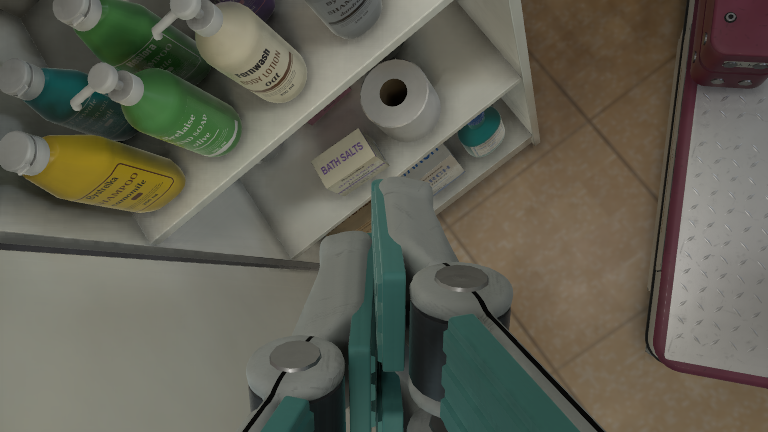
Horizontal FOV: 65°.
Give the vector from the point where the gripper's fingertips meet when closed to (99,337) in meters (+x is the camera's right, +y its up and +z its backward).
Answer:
(-0.231, -0.082, -0.365)

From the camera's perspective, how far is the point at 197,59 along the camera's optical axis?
0.626 m

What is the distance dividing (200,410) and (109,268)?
15.7cm

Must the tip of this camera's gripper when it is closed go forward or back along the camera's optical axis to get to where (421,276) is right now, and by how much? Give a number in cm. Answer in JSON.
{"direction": "back", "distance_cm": 4.1}

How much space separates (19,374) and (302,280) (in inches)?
22.93

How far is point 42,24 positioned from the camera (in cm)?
73.4

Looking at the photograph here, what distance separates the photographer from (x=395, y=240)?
0.337 ft

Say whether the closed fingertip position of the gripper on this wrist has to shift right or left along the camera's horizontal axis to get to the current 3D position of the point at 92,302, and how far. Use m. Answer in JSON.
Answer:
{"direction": "left", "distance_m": 0.246}

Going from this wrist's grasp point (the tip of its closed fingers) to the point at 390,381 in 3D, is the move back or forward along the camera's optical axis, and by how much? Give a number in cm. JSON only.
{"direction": "back", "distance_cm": 2.0}

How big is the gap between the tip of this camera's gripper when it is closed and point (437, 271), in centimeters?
4.3

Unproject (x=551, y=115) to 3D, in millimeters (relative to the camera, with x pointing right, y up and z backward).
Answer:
(380, 228, -1371)

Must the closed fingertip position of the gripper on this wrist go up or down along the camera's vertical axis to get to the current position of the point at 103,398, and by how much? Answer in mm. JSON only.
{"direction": "down", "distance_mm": 119}

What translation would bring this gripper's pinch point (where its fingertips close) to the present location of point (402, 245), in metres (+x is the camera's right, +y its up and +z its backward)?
(0.005, 0.013, 0.028)

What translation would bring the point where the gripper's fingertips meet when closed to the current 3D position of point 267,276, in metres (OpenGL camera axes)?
(-0.165, -0.069, -0.739)

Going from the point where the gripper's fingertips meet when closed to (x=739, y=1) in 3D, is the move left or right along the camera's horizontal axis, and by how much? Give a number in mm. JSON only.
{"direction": "right", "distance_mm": 542}

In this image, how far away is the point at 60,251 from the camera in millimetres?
559

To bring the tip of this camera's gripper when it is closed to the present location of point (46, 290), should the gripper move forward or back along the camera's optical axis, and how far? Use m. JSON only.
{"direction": "forward", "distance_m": 0.349}

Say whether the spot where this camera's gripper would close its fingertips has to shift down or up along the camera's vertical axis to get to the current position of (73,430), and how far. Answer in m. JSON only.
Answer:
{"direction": "down", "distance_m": 0.129}

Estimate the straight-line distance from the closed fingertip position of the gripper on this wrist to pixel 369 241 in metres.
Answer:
0.013

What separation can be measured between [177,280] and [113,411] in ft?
0.705
